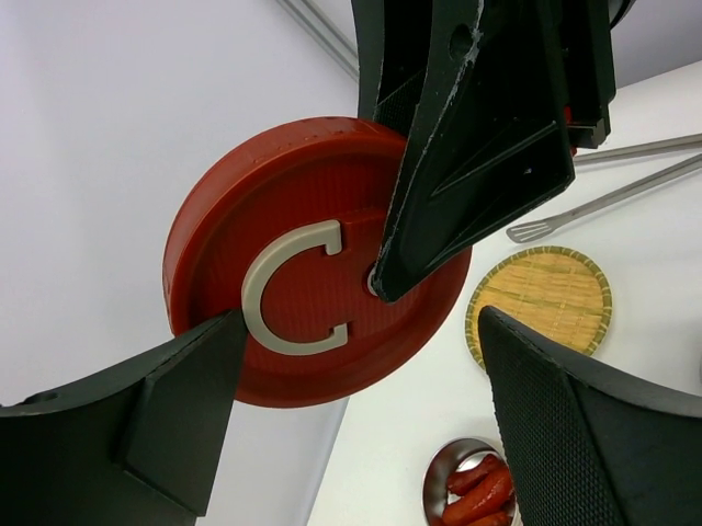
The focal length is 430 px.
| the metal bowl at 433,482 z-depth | 46.5 cm. |
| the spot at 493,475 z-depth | 43.4 cm. |
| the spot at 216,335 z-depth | 12.1 cm. |
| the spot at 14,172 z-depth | 44.9 cm. |
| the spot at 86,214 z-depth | 48.6 cm. |
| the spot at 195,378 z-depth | 10.6 cm. |
